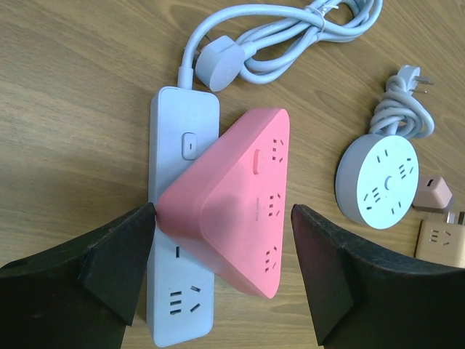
[request] If you average the pixel positions of the round socket and the pink triangular power strip at pixel (240, 203), is the result to the right or left of the round socket?
[reply] Left
[request] If the image is turned a quarter turn clockwise, does the pink triangular power strip at pixel (240, 203) end up higher or lower than the round socket?
[reply] Higher
[request] Suppose a depth sensor's output is colored so far things are bright and near things are dark. Which of the round socket or the grey strip at pixel (184, 280) shows up darker?
[reply] The grey strip
[request] A rangefinder aimed at the pink triangular power strip at pixel (240, 203) accidentally measured the round socket instead. Is the resulting reading for the pink triangular power strip at pixel (240, 203) too low or too high?
[reply] Too high
